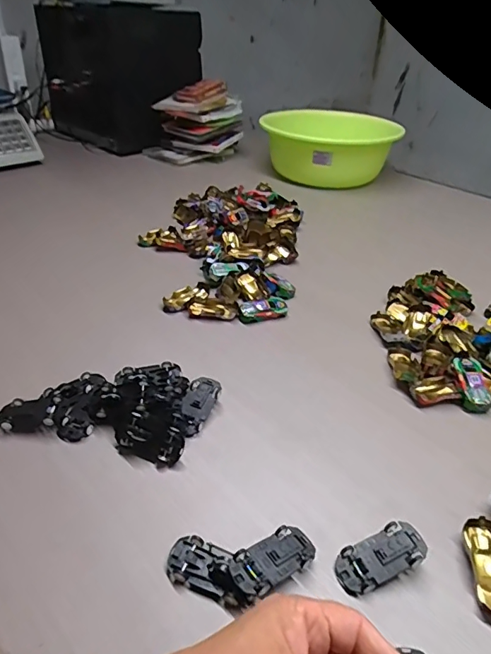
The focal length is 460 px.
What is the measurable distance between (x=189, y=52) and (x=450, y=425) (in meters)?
1.102

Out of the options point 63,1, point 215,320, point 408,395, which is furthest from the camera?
point 63,1

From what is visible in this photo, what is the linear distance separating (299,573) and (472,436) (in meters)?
0.233

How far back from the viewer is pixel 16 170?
107.4cm

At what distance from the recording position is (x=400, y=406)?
1.579 ft

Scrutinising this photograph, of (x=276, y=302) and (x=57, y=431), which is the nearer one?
(x=57, y=431)

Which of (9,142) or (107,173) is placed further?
(107,173)

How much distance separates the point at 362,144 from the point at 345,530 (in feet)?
2.630

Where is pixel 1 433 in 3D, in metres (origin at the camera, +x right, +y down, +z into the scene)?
(-0.225, 0.098, 0.425)

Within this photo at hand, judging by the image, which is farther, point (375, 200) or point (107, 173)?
point (107, 173)

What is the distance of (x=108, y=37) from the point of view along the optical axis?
1.032 meters

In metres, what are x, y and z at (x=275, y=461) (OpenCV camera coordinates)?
(0.028, 0.123, 0.425)

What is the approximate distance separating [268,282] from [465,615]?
1.406 ft

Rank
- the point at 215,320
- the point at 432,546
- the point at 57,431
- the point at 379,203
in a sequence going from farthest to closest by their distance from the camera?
1. the point at 379,203
2. the point at 215,320
3. the point at 57,431
4. the point at 432,546

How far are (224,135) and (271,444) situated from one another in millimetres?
917

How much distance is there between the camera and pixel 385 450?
1.448ft

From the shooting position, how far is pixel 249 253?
0.704m

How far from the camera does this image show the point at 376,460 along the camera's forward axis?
0.431 m

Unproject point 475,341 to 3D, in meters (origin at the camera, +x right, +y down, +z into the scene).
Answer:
(0.267, 0.017, 0.542)

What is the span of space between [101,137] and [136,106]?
0.118 meters

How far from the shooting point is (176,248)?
0.743 m

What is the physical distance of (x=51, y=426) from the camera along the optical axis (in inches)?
16.82

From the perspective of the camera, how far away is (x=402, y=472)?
0.422m
